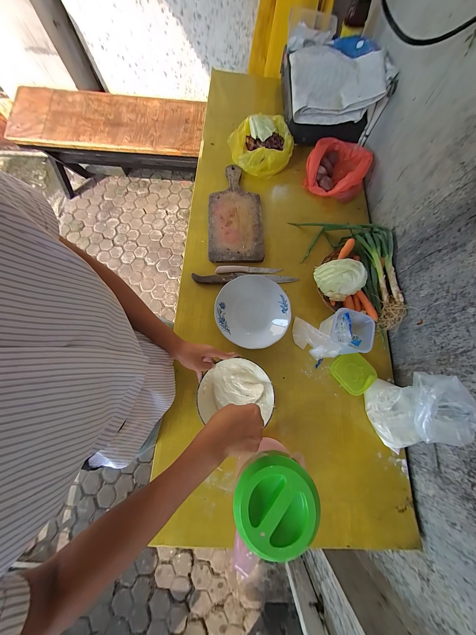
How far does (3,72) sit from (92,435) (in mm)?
1946

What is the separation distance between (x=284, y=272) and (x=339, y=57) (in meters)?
0.74

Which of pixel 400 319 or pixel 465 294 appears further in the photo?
pixel 400 319

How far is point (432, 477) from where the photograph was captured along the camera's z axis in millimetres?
438

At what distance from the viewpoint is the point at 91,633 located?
2.958 feet

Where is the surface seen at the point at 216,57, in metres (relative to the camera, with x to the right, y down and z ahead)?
(-0.109, -1.334, 1.030)

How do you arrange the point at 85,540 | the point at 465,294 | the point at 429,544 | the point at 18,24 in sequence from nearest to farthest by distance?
the point at 85,540
the point at 465,294
the point at 429,544
the point at 18,24

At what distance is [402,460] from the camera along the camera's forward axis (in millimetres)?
481

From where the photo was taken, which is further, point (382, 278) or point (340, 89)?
point (340, 89)

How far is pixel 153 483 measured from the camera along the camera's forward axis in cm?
26.5

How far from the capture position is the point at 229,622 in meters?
0.92

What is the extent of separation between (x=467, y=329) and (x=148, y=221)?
1.76 metres

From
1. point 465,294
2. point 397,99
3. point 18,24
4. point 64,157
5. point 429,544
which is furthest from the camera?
point 64,157

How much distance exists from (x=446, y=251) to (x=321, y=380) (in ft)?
1.29

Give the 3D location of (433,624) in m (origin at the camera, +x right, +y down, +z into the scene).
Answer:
(0.410, 0.643, 0.421)

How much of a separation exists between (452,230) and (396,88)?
1.690 feet

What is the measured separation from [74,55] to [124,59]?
0.25 metres

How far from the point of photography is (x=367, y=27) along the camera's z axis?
694 mm

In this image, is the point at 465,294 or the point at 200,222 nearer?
the point at 465,294

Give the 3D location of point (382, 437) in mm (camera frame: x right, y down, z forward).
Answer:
(338, 281, 470)

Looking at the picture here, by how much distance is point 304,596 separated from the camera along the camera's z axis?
2.362 ft

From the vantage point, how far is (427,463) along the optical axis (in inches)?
17.68

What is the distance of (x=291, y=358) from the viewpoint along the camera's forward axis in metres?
0.54
